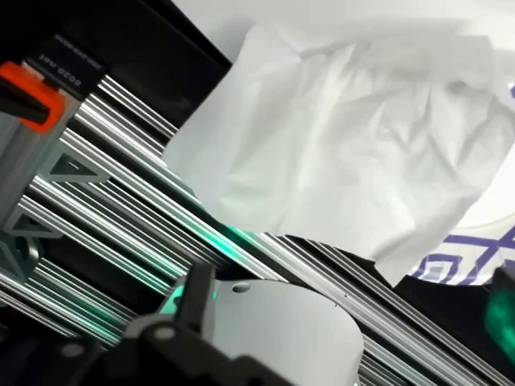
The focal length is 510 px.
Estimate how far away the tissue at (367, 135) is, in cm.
26.3
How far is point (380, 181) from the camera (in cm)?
28.5
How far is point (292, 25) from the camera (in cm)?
28.3
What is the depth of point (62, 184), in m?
0.344
